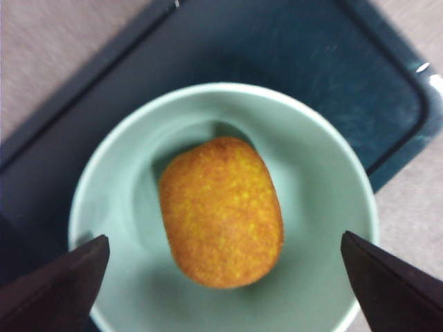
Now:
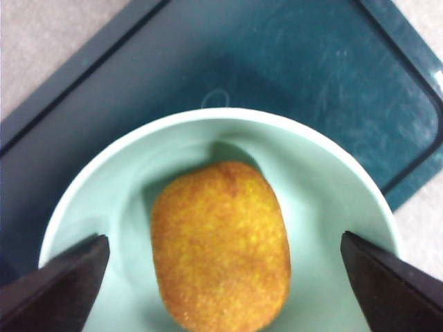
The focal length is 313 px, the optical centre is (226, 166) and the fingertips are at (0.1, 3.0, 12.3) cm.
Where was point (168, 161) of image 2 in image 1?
[173, 140]
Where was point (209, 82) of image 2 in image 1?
[214, 76]
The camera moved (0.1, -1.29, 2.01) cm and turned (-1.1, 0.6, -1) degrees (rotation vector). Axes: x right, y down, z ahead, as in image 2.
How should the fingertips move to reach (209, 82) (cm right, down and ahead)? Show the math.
In image 1: (214, 76)
Lens distortion: small
Corrected for the turn = (214, 76) rotated by (1.1, -0.6, 1) degrees = (212, 69)
Disparity in y = 69 - 82 = -13 px
Pixels from centre = 69 - 166 = -97 px
Depth = (focal length · move down - pixels from centre · move ahead) / disparity = (313 · (-1.29) - (-97) · 2.01) / (-13) = (-403.77 - (-194.97)) / (-13) = -208.8 / (-13) = 16.1 cm
Right of the camera = (x - centre x) · depth / focal length = (209 - 226) · 16.1 / 313 = -0.9 cm
Down from the camera = (y - centre y) · depth / focal length = (82 - 166) · 16.1 / 313 = -4.3 cm
Offset = (right, down, depth) - fingertips = (-0.9, -4.3, 16.1) - (0.1, 3.0, 12.3) = (-1.0, -7.3, 3.8) cm
Would closing now pinch that exact spot? no
